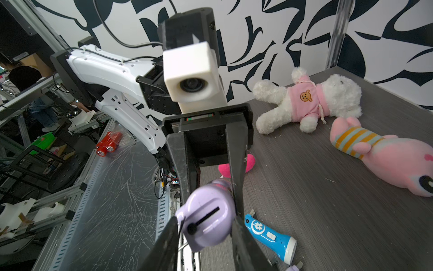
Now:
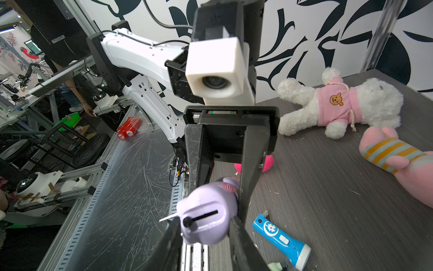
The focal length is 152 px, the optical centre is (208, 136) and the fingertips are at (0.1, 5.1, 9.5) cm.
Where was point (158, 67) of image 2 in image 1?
[130, 82]
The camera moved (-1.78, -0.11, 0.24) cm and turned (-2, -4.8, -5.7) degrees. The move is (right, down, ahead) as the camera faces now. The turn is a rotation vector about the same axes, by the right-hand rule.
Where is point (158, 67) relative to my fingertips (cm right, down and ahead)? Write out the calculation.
Same point in image 1: (130, 82)
Lens distortion: small
With the camera's turn undone = (130, 82) rotated by (2, 4.8, 5.7) degrees = (150, 71)
Parallax in x = 150 - 158 = -8 px, too small to triangulate
Depth by eye ~ 27.5 cm
Right of the camera ~ -9.0 cm
Down from the camera ~ -11.8 cm
Offset = (right, down, depth) - fingertips = (-9.0, -11.8, 27.5) - (0.1, 5.1, 9.5) = (-9.1, -16.9, 18.0) cm
Between the fingers? no
